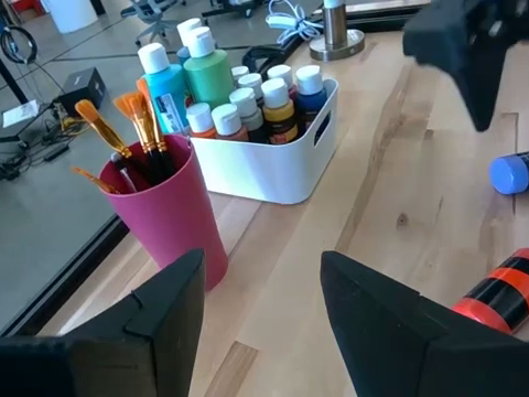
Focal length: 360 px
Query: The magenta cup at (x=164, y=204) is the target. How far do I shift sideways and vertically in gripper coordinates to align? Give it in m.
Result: The in-plane displacement from the gripper axis to the magenta cup at (x=164, y=204) amounts to 0.057 m to the left and 0.032 m down.
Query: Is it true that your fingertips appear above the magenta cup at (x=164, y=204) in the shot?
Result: No.
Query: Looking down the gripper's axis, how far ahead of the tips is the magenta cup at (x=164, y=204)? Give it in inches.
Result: About 5.4 in.
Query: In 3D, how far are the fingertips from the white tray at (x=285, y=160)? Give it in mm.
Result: It's 207 mm.
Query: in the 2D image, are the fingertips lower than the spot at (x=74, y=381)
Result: No.
